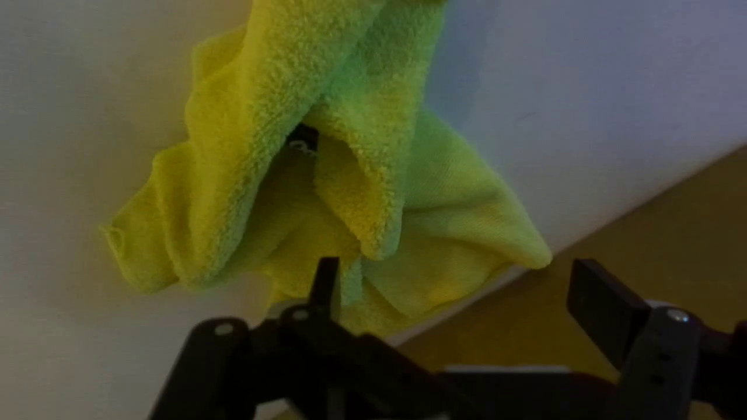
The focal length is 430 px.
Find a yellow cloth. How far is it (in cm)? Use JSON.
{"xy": [362, 116], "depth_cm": 18.2}
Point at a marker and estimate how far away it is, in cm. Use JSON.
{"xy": [303, 139], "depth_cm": 21.5}
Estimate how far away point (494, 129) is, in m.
0.247
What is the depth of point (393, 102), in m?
0.187
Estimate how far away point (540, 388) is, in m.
0.090
